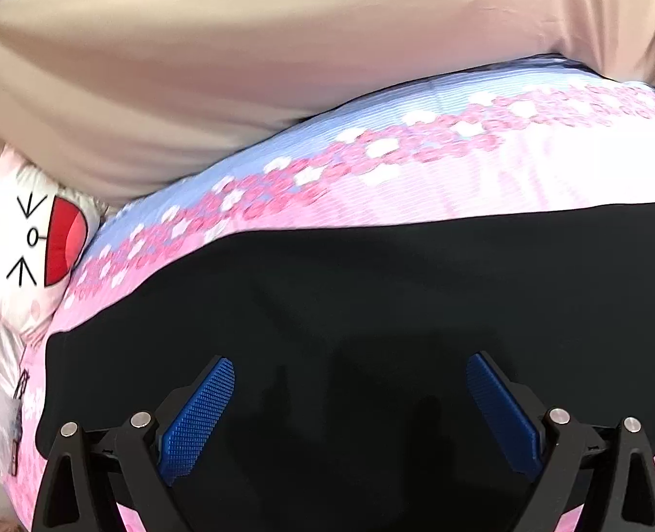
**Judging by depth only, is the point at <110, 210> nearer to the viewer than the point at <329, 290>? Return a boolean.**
False

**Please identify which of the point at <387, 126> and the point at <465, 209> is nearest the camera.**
Closer: the point at <465, 209>

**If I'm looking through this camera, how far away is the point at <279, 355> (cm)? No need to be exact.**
Approximately 18 cm.

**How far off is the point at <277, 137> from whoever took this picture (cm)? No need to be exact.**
43 cm.

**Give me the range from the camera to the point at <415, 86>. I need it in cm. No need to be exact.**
Approximately 37 cm.

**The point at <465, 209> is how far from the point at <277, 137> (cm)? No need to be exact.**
They're about 32 cm apart.

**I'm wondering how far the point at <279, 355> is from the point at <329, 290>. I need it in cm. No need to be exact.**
About 5 cm.

